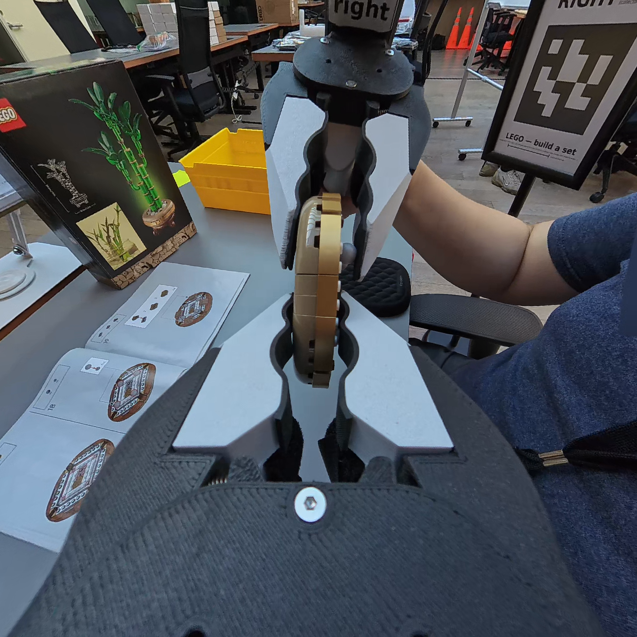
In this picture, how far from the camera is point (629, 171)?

Close to 193.0 centimetres.

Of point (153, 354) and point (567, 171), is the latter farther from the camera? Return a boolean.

true

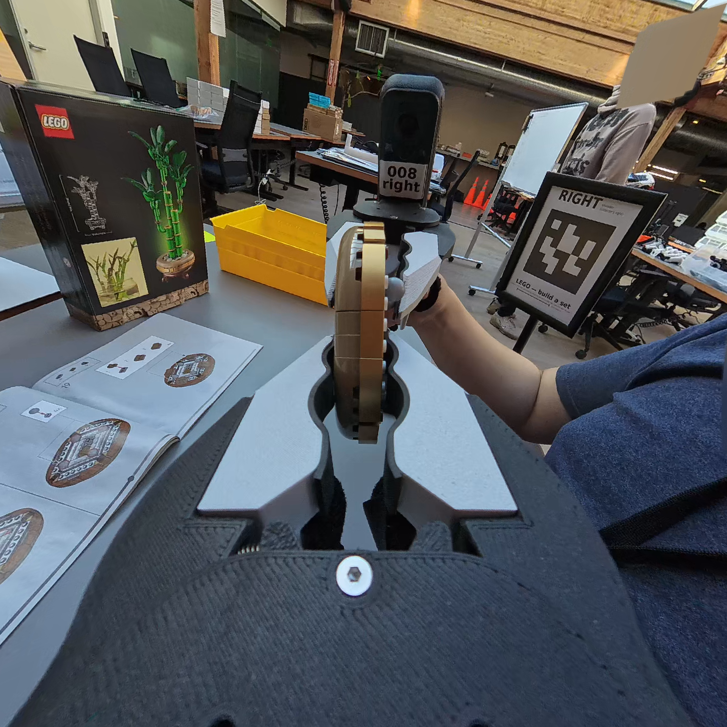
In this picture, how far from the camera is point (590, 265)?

Close to 67.5 centimetres.

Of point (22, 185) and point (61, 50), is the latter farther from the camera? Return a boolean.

true

